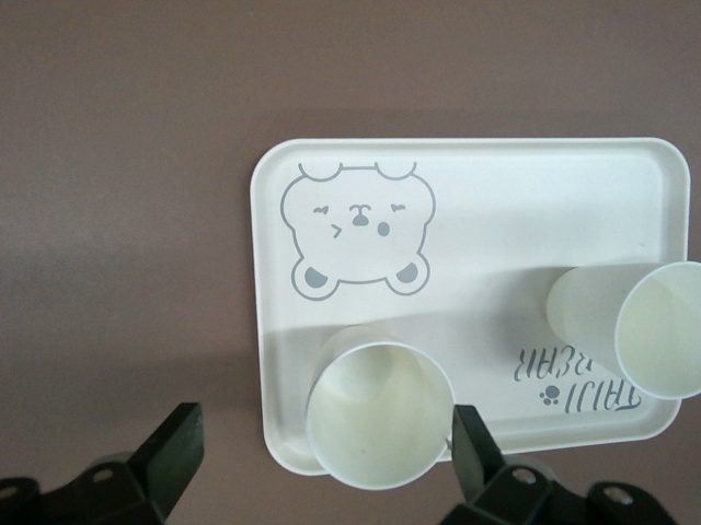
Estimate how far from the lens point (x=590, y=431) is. The camera sees point (x=590, y=431) at a depth of 316 mm.
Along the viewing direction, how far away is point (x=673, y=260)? The picture puts point (x=673, y=260) at a depth of 313 mm.
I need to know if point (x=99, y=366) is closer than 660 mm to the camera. yes
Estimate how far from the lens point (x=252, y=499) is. Judging by eye, point (x=252, y=499) is 291 mm from the camera.
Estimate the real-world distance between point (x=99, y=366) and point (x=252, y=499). The distance of point (x=99, y=366) from point (x=252, y=499) is about 136 mm.
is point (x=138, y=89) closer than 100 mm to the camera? no
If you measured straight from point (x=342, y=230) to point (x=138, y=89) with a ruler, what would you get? The vector from point (x=342, y=230) to point (x=138, y=89) has a length of 154 mm.
